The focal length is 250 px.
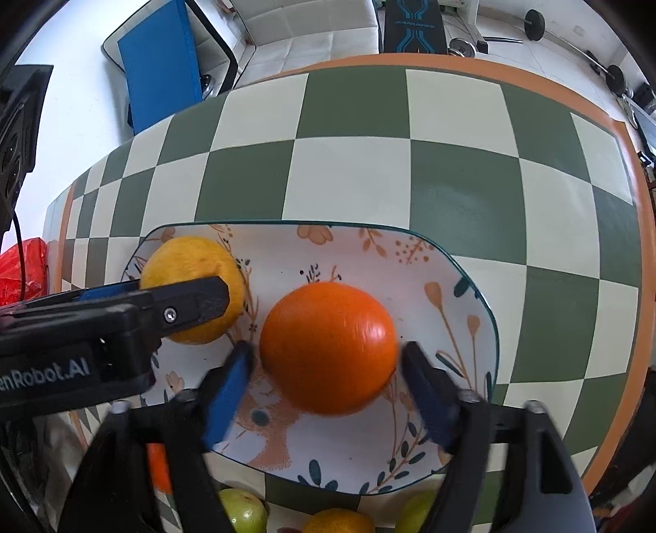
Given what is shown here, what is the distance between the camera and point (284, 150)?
16.8 cm

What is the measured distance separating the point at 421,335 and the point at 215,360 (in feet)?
0.466

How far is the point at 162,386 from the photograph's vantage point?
0.172m

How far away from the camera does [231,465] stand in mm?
172

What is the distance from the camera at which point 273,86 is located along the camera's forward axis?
0.174 m

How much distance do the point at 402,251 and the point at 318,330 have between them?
5.7 cm

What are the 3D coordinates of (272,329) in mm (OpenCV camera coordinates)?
(-24, 23, 112)

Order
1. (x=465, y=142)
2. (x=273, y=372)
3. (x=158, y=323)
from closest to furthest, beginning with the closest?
(x=158, y=323), (x=273, y=372), (x=465, y=142)

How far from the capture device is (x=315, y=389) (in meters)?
0.105

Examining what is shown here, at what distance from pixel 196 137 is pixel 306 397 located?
0.239m

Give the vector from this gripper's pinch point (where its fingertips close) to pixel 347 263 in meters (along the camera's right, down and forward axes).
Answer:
(0.010, -0.045, 0.006)

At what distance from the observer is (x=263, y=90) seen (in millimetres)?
177

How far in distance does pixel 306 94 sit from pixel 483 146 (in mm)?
143

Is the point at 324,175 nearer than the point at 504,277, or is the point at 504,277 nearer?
the point at 504,277

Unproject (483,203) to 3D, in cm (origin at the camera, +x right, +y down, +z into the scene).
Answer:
(10.0, -4.7, 13.3)

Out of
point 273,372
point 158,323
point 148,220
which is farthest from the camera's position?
point 148,220

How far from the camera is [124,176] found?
22.7 centimetres

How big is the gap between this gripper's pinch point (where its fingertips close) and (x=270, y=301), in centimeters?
4.9

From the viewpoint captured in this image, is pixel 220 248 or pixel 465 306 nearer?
pixel 465 306

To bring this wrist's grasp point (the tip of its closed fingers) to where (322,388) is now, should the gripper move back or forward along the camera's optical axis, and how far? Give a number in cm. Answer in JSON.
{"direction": "back", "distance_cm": 2.6}

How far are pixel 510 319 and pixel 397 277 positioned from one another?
3.26 inches

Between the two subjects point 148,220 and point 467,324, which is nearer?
point 467,324

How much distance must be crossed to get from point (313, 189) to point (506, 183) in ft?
0.436

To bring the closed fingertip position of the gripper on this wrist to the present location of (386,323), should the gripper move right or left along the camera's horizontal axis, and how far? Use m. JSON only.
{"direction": "right", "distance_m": 0.026}

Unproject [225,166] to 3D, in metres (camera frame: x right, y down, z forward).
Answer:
(-0.082, -0.092, 0.181)

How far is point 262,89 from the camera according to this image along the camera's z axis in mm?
177

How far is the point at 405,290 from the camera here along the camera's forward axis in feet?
0.419
